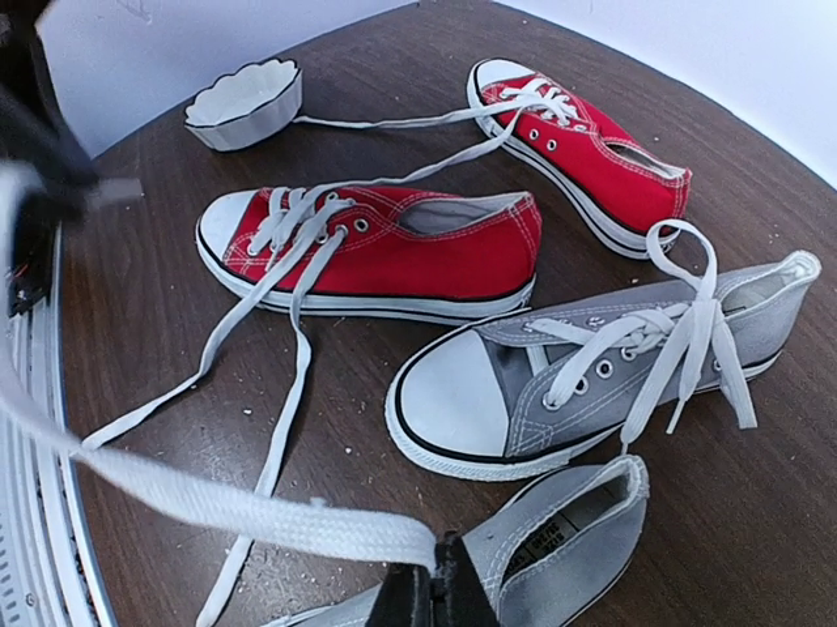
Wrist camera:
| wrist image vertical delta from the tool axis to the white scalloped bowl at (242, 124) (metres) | up: 0.100 |
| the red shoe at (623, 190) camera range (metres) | 0.258 |
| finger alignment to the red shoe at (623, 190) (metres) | right: 0.124, then up: 0.054 |
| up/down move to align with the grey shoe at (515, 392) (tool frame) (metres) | down: 0.030 |
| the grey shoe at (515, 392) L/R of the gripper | right |
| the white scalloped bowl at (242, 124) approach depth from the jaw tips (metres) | 0.364 |
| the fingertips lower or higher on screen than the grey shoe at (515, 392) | lower |
